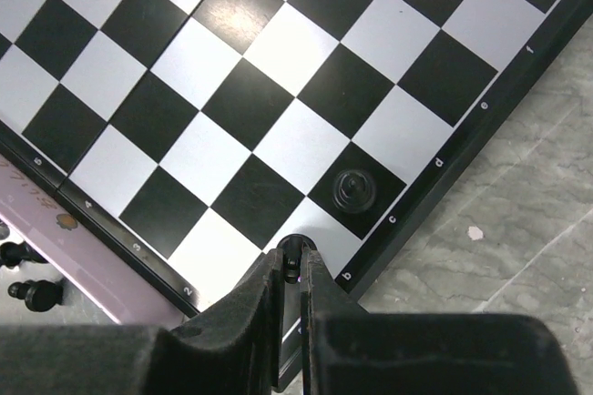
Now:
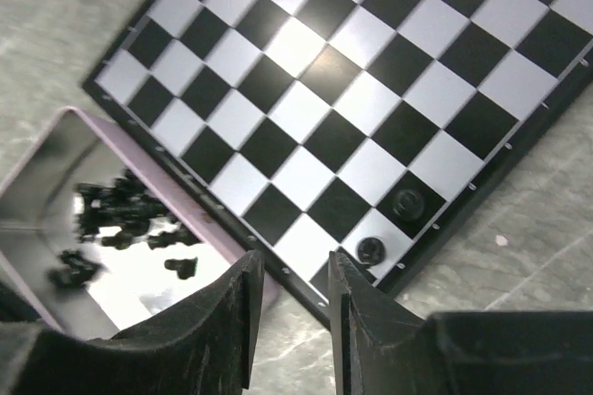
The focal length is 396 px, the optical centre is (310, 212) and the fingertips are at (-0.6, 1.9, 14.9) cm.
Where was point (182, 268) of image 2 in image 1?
[34, 296]
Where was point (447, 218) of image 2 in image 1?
[407, 207]
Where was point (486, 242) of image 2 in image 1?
[457, 236]
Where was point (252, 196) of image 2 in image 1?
[134, 186]
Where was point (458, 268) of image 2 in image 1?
[422, 272]
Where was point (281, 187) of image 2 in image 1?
[176, 172]
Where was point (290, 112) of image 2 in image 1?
[183, 64]
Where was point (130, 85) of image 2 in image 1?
out of view
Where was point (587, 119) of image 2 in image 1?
[577, 71]
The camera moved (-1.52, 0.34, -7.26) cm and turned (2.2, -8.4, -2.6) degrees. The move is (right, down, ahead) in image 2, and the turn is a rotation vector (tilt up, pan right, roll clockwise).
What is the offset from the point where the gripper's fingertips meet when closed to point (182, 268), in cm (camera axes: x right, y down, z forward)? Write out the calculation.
Same point in image 1: (34, 296)
Lens distortion: small
Without the rotation = (34, 296) rotated by (-2.2, 8.4, 2.6) degrees = (108, 294)
Parallax in x = 108 - 182 = -74 px
Pixels from centre = 108 - 310 = -202 px
Depth = (focal length * move right - pixels from centre * move ahead) / parallax = (396 * (-1.52) - (-202) * (-7.26)) / (-74) = (-601.92 - 1466.52) / (-74) = -2068.44 / (-74) = 28.0 cm
Right of the camera = (x - centre x) * depth / focal length = (182 - 310) * 28.0 / 396 = -9.1 cm
Down from the camera = (y - centre y) * depth / focal length = (268 - 212) * 28.0 / 396 = 4.0 cm
From the fingertips = (right, down, depth) - fingertips = (-9.1, 4.0, 28.0) - (-0.6, 1.9, 14.9) = (-8.5, 2.1, 13.1) cm
Between the fingers? no
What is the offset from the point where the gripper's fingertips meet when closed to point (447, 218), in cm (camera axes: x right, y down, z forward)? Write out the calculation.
Same point in image 1: (407, 207)
Lens distortion: small
Without the rotation = (407, 207) rotated by (-2.2, 8.4, 2.6) degrees = (471, 228)
Parallax in x = 471 - 447 = 24 px
Pixels from centre = 471 - 310 = 161 px
Depth = (focal length * move right - pixels from centre * move ahead) / parallax = (396 * (-1.52) - 161 * (-7.26)) / 24 = (-601.92 - (-1168.86)) / 24 = 566.94 / 24 = 23.6 cm
Right of the camera = (x - centre x) * depth / focal length = (447 - 310) * 23.6 / 396 = 8.2 cm
Down from the camera = (y - centre y) * depth / focal length = (218 - 212) * 23.6 / 396 = 0.4 cm
From the fingertips = (right, down, depth) - fingertips = (8.2, 0.4, 23.6) - (-0.6, 1.9, 14.9) = (8.8, -1.5, 8.7) cm
Between the fingers? no
